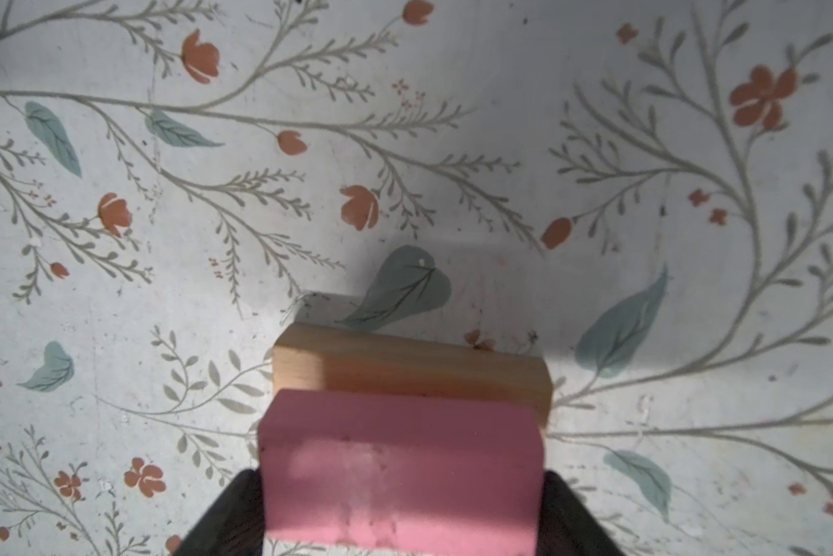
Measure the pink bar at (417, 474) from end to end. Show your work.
True size ≈ 5.9 cm
Opposite edges: (260, 463), (542, 484)
Apparent size = √((542 − 260)² + (484 − 463)²) = 283 px
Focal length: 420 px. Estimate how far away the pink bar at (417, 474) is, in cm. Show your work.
Distance = focal length × true size ÷ apparent size = 420 × 5.9 ÷ 283 = 8.8 cm
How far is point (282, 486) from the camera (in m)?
0.091
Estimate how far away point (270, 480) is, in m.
0.091
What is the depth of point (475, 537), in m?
0.090
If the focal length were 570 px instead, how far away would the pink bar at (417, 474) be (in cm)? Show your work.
Distance = focal length × true size ÷ apparent size = 570 × 5.9 ÷ 283 = 11.9 cm
